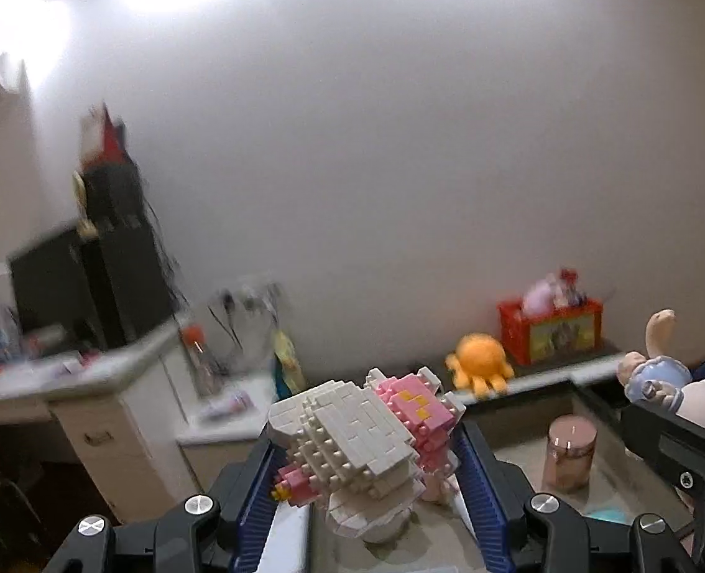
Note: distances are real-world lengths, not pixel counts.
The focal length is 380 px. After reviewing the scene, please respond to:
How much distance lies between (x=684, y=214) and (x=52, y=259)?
259.6cm

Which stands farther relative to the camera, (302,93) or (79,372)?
(302,93)

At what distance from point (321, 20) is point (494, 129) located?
2.354 ft

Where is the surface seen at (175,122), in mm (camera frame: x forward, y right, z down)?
(1188, -636, -605)

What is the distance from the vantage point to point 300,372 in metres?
1.242

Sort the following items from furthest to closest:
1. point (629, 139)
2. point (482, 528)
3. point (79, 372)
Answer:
point (629, 139), point (79, 372), point (482, 528)

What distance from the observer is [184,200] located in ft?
4.078

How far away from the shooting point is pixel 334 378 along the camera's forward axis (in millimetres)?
1351

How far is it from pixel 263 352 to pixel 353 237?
50.8cm

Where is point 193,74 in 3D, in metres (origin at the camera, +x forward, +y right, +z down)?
(1.153, -0.577, -0.783)

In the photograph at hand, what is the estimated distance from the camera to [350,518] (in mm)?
78

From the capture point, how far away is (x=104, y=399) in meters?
0.804

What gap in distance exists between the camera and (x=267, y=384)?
1.244 m

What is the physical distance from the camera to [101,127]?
95.3cm

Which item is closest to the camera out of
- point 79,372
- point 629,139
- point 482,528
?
point 482,528

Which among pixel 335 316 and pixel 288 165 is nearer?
pixel 288 165

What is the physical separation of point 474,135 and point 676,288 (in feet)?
3.756

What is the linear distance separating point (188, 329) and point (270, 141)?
0.684 metres

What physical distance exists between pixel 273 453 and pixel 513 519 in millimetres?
61

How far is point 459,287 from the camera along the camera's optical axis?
1.289 metres

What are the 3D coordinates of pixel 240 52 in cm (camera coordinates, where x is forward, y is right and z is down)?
(113.8, -39.7, -83.9)

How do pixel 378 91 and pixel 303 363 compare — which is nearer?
pixel 378 91

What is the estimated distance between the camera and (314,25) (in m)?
1.118
